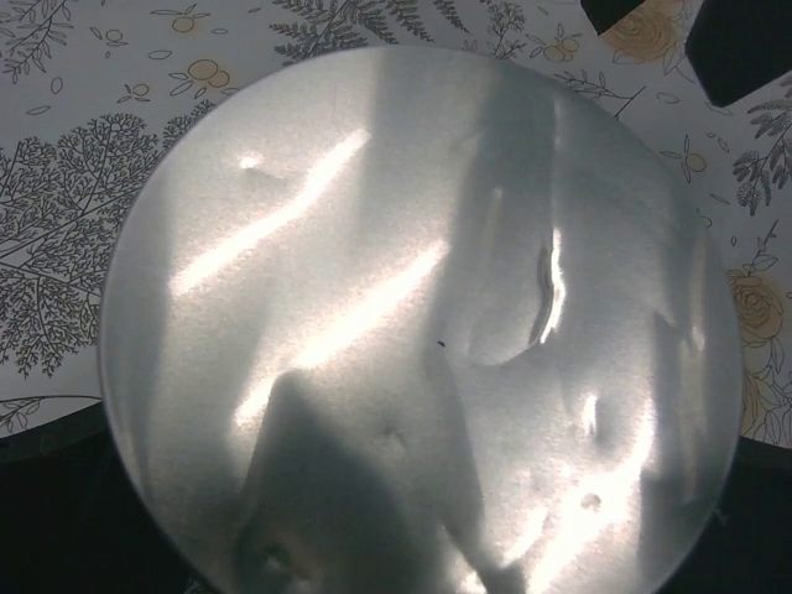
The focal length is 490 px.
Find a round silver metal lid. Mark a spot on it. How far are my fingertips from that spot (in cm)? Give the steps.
Where the fingertips would meet: at (381, 360), depth ≈ 14.9 cm
Round silver metal lid: at (421, 322), depth ≈ 6.0 cm
Forward = object depth − fingertip depth = 6.0 − 14.9 = -8.9 cm
Right of the fingertips ≈ 0.6 cm
Down from the fingertips ≈ -1.5 cm
Straight-line distance = √(forward² + right² + down²) = √((-8.9)² + 0.6² + (-1.5)²) = 9.0 cm
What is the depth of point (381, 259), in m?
0.063
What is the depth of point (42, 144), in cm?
16.9
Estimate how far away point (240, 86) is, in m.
0.187
